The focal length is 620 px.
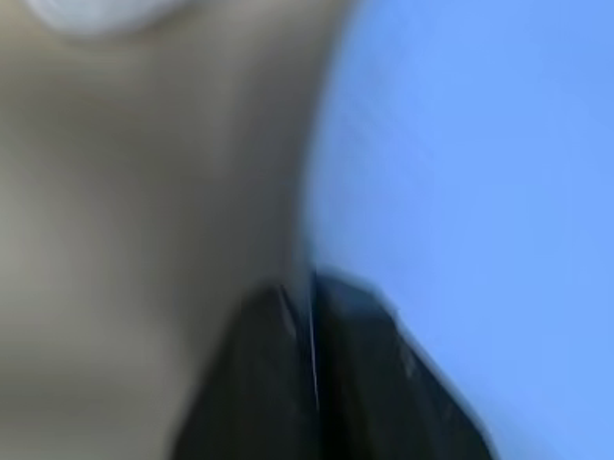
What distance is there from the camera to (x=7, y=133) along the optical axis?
4.23 inches

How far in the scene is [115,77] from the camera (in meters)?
0.120

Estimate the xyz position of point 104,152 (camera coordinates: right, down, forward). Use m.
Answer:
(-0.039, -0.015, 0.116)

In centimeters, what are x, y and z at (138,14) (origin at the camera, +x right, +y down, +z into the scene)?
(-3.1, -4.0, 11.5)

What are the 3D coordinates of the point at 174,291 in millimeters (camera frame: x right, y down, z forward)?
(-25, 12, 116)

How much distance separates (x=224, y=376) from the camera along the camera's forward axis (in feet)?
0.222

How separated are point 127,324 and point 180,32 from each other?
0.061m

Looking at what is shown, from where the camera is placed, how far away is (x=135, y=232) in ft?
0.380

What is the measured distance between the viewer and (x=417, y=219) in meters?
0.120

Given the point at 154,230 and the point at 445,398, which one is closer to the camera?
the point at 445,398

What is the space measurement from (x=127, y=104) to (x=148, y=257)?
31mm

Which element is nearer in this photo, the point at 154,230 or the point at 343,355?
the point at 343,355

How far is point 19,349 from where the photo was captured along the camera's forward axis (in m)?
0.099

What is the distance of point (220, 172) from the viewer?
125 millimetres

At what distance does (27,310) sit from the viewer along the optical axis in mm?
102

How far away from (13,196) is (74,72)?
28 mm

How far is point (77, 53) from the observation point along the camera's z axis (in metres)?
0.117

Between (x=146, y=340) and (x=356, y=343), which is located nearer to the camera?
(x=356, y=343)

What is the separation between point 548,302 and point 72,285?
94mm

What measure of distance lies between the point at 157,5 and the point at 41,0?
22 millimetres

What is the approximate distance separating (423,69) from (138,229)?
2.51 inches
